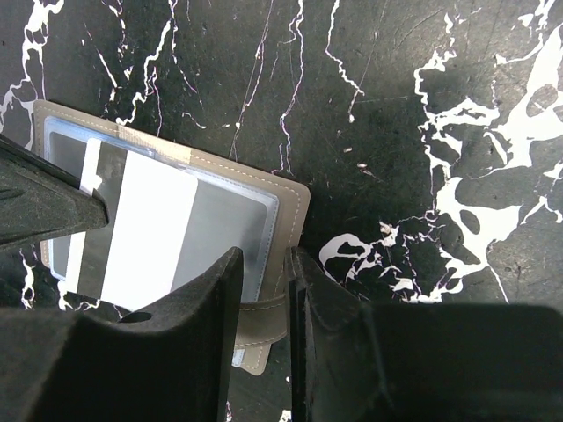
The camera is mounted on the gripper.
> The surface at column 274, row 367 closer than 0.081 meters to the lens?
No.
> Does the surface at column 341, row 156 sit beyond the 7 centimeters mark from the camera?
Yes.
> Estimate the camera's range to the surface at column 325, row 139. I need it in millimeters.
Around 133 millimeters.
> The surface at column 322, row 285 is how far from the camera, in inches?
Around 3.8 inches.
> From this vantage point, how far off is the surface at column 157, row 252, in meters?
Around 0.170 meters.
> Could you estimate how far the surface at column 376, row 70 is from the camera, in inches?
Around 4.7 inches.
